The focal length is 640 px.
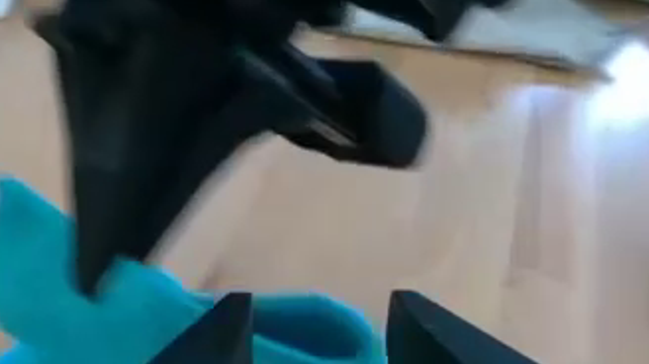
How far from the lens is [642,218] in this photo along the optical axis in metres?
0.418

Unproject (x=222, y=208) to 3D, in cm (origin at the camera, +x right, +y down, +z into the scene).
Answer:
(-5.5, 1.4, 34.1)

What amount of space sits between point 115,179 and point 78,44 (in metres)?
0.039

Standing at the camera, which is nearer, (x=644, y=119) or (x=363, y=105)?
(x=363, y=105)

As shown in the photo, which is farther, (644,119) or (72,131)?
(644,119)

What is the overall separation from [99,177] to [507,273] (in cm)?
25.3

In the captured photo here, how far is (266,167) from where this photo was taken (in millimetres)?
370

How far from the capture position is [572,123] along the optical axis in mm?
471

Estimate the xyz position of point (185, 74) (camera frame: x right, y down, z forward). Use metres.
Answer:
(-0.036, -0.028, 0.165)

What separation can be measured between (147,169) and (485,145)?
0.304m

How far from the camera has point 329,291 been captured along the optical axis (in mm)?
321

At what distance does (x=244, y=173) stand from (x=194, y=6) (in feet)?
0.676

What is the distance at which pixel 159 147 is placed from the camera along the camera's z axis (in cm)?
16.9

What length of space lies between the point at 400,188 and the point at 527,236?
7.7 cm

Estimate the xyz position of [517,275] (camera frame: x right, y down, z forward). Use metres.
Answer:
(0.103, 0.051, 0.359)

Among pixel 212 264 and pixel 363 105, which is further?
pixel 212 264

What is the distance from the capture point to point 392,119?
22.3cm

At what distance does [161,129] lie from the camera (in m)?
0.168

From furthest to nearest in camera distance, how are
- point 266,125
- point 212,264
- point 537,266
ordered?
point 537,266
point 212,264
point 266,125

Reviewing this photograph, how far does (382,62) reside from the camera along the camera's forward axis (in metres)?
0.461

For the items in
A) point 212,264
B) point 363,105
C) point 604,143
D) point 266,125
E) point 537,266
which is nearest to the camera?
point 266,125

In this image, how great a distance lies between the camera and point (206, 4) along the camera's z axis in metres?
0.163

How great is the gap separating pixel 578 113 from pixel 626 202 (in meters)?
0.084
